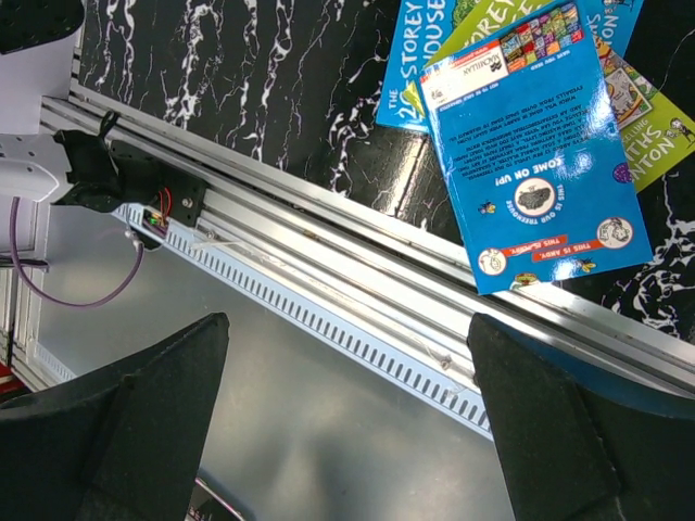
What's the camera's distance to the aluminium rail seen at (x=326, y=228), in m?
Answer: ~0.499 meters
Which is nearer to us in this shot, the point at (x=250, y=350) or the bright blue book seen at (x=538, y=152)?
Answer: The bright blue book seen at (x=538, y=152)
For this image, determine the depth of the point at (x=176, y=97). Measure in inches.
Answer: ~22.8 inches
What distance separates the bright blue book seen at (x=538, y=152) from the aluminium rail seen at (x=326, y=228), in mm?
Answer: ~250 millimeters
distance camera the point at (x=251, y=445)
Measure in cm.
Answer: ~59.8 centimeters
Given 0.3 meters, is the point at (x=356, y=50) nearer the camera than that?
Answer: Nope
